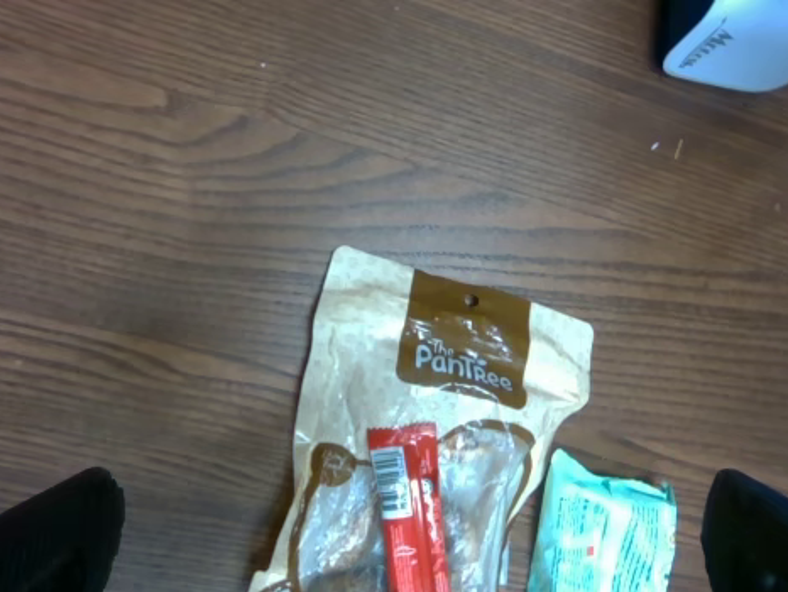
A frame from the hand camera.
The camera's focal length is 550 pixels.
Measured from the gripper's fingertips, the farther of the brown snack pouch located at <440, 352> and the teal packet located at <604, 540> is the teal packet.
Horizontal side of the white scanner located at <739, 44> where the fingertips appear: left
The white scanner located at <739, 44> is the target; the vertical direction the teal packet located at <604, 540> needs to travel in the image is up.
